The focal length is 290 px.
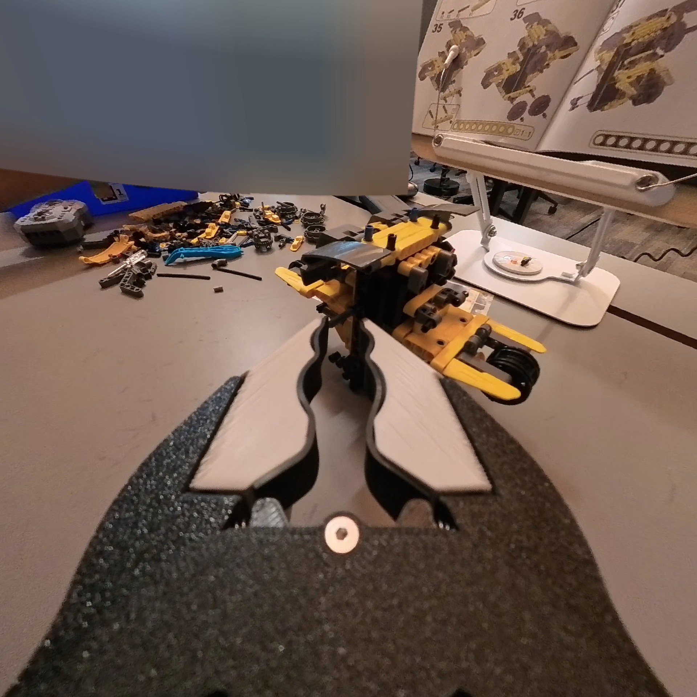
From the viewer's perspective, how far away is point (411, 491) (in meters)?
0.068

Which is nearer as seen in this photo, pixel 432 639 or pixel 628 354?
pixel 432 639

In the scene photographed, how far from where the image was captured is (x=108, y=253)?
39.0 centimetres

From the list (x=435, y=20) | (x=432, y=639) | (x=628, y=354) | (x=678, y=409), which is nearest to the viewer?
(x=432, y=639)

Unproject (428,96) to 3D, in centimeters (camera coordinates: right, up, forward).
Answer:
(9.1, 28.8, 33.3)

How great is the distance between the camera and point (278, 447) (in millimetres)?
72

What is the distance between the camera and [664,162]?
0.677 ft

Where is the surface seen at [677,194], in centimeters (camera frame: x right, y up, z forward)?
(23.6, 11.0, 20.9)

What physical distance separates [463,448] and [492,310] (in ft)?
0.988

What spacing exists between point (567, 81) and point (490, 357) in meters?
0.253

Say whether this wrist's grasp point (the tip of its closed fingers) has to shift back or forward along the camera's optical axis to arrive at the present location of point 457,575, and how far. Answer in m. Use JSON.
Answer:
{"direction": "back", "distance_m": 0.106}

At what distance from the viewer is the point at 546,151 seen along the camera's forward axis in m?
0.263

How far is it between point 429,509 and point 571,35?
37.5 cm

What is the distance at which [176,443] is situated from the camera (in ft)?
0.239

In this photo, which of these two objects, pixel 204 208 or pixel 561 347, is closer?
pixel 561 347

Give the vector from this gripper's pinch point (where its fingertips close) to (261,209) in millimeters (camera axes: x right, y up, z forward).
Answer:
(-156, 235, 371)

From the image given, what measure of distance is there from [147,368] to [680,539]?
1.277 feet

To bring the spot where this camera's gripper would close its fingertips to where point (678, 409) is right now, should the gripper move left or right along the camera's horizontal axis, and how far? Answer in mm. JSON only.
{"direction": "right", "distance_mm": 269}

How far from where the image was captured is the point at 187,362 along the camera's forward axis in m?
0.261

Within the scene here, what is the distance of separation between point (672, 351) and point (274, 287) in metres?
0.422

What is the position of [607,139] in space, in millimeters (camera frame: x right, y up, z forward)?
(199, 161, 225)

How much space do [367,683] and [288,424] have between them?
0.050 m

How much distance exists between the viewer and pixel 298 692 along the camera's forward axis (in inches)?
1.44

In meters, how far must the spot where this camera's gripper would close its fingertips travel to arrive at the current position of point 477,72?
0.324

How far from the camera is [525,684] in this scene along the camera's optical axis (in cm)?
3.7

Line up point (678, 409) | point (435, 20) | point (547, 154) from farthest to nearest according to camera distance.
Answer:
point (435, 20) → point (547, 154) → point (678, 409)

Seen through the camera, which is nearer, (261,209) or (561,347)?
(561,347)
